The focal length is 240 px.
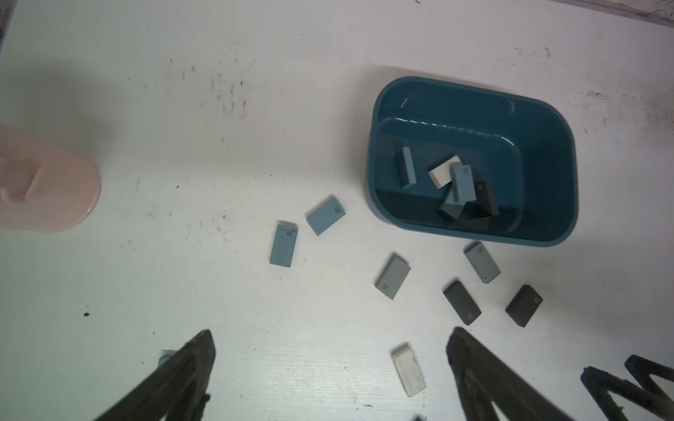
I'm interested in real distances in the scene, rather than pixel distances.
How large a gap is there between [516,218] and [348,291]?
0.250 m

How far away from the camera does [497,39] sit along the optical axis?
37.0 cm

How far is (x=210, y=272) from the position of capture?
27.6 cm

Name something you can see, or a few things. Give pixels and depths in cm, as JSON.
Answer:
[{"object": "white eraser", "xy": [408, 367], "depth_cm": 27.6}]

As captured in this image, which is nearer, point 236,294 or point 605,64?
point 236,294

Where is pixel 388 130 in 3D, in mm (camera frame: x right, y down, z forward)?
(74, -98, 320)

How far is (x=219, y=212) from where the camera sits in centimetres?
28.6

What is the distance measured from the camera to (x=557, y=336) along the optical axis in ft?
1.013

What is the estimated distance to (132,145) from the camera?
287mm

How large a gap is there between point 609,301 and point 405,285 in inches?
11.49

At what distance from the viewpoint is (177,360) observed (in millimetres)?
76

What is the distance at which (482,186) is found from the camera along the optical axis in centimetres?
30.5

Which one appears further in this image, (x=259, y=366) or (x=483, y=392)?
(x=259, y=366)

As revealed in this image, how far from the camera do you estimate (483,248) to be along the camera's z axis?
0.308 metres

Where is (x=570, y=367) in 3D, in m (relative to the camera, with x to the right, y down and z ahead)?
(0.307, 0.194, 0.305)

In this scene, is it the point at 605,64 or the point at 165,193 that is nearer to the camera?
the point at 165,193

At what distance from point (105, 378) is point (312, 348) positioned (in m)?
0.220

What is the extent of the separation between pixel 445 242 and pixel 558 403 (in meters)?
0.231
